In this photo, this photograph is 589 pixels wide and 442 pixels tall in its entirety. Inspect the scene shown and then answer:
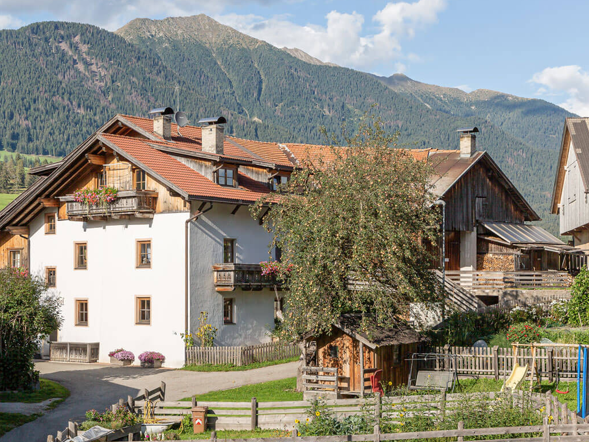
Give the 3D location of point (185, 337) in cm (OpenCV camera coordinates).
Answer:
(-475, 506, 3515)

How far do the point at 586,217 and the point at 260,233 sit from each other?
17089mm

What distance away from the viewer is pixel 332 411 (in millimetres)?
21653

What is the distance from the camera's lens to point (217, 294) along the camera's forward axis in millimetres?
37060

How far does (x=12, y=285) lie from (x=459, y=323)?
17996 mm

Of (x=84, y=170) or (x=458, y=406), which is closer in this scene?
(x=458, y=406)

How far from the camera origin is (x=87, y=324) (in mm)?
37780

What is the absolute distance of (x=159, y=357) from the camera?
35489 millimetres

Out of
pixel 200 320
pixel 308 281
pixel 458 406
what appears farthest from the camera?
pixel 200 320

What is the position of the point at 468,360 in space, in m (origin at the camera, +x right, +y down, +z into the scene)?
(6.13, 4.96, 29.34)

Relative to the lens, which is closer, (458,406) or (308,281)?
(458,406)

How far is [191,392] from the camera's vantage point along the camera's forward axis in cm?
2825

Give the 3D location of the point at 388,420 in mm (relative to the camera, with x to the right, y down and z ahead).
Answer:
(2204, 4696, 19300)

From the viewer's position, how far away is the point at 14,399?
27.1 m

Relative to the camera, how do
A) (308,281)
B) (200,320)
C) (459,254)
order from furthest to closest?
(459,254) → (200,320) → (308,281)

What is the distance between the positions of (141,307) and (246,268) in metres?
5.09

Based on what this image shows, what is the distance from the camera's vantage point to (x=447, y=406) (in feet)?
66.1

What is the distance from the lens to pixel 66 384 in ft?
100

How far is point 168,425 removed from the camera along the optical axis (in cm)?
2179

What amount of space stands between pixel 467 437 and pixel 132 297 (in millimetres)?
22459

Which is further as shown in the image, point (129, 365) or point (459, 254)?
point (459, 254)

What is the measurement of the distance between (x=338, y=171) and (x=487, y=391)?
390 inches

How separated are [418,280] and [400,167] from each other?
4.13 m
